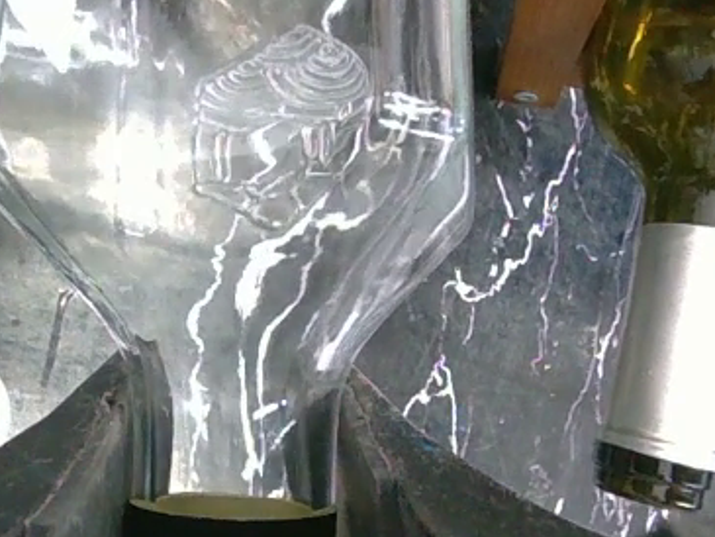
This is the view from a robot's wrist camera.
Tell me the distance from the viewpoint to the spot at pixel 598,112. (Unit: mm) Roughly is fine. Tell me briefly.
It's roughly 241 mm from the lens.
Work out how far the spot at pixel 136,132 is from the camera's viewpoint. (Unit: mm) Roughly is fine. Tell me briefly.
Maybe 101 mm.
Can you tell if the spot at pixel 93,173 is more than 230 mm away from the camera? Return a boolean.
False
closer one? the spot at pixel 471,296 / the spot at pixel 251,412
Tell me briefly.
The spot at pixel 251,412 is closer to the camera.
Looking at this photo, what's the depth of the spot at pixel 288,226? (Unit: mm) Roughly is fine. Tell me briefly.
105 mm or so.
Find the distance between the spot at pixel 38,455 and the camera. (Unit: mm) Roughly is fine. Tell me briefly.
Maybe 92 mm.
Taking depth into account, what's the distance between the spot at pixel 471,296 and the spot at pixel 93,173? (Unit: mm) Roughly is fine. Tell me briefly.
Somewhere around 208 mm.
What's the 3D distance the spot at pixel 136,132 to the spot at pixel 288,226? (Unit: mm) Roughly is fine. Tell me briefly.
Close to 22 mm.
